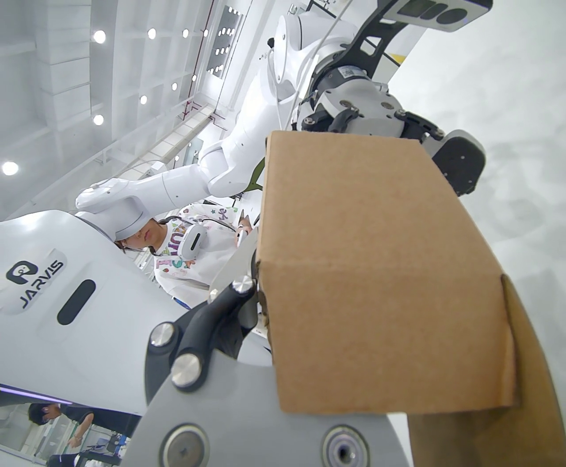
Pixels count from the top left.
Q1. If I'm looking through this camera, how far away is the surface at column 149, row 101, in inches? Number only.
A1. 211.2

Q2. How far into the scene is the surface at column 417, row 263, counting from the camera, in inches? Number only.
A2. 2.6

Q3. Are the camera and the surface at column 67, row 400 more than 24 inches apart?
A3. No.

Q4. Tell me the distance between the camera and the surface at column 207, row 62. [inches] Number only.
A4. 236.5

